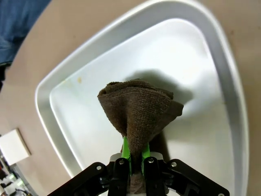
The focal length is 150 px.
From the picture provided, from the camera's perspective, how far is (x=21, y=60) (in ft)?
0.92

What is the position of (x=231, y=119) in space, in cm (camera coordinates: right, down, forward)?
(10.5, 1.9, 12.8)

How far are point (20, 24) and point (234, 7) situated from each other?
48.2cm

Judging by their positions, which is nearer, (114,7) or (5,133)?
(114,7)

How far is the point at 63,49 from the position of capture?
20.5 cm

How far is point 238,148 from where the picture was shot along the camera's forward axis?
0.426 ft

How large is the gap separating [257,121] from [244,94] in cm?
3.6

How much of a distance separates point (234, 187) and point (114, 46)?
24.5 cm

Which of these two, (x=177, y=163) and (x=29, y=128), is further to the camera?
(x=29, y=128)

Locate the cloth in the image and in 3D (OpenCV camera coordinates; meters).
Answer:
[138,106], at (0.006, 0.004, 0.112)

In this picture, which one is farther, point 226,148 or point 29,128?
point 29,128

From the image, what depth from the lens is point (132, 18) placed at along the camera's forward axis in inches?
5.13

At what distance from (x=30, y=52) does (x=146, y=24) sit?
0.26 metres

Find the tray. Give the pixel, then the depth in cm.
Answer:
[82, 135], 23.8 cm

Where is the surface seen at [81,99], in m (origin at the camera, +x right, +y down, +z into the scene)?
(-0.072, -0.002, 0.214)

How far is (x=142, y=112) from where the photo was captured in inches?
4.34

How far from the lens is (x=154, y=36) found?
143mm

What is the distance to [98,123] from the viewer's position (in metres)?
0.21

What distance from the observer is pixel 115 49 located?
0.17m
